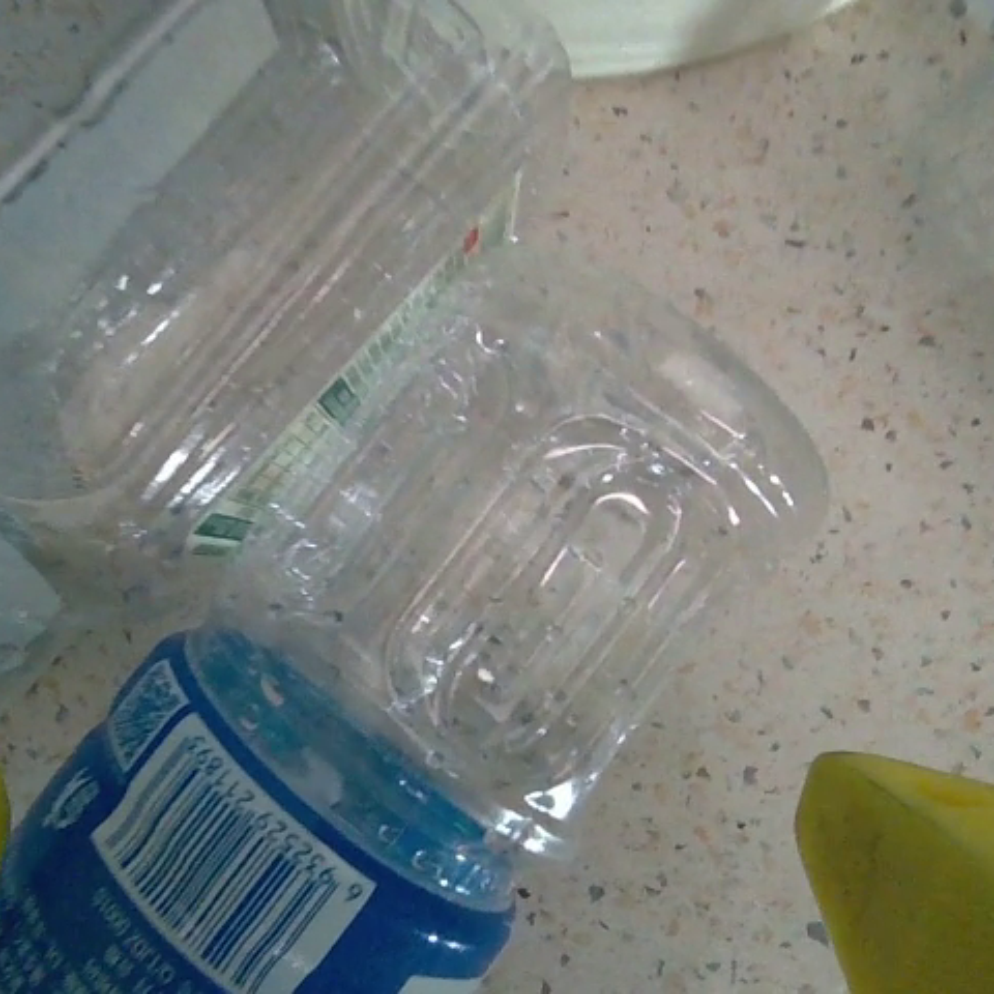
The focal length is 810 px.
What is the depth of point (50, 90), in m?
0.170
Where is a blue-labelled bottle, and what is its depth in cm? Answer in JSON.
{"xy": [301, 808], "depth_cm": 8.9}
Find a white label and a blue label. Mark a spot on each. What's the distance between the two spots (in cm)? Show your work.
White label: pixel (251, 899), depth ≈ 8.6 cm
Blue label: pixel (168, 870), depth ≈ 8.8 cm
Offset in the image plane ≈ 1.0 cm
Depth offset = 8.8 - 8.6 = 0.2 cm
Straight-line distance = sqrt(offset in the image plane^2 + depth offset^2) = sqrt(1.0^2 + 0.2^2) = 1.0 cm
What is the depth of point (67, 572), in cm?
11.7
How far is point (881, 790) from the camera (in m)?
0.078
